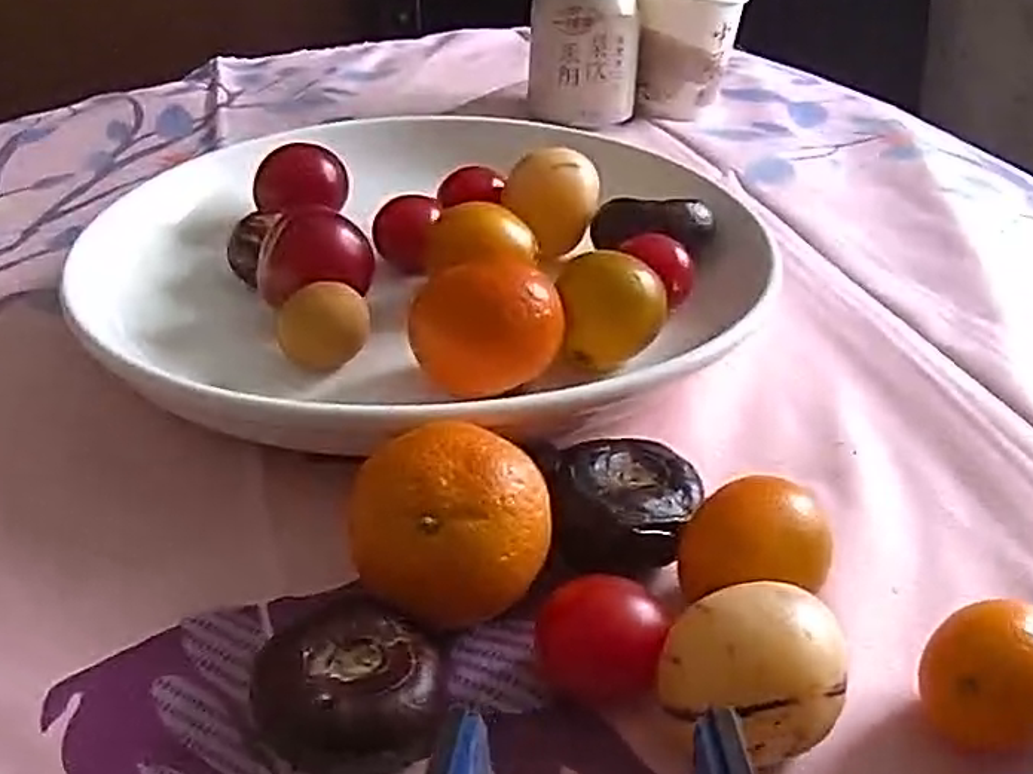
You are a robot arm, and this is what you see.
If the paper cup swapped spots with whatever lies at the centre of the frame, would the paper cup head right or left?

Left.

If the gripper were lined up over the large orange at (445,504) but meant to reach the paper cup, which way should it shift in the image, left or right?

Right.

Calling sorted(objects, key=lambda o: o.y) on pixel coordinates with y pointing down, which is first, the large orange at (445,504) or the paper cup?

The paper cup.

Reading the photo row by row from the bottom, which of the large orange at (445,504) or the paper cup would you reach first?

The large orange.

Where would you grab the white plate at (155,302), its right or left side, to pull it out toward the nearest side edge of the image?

Left.

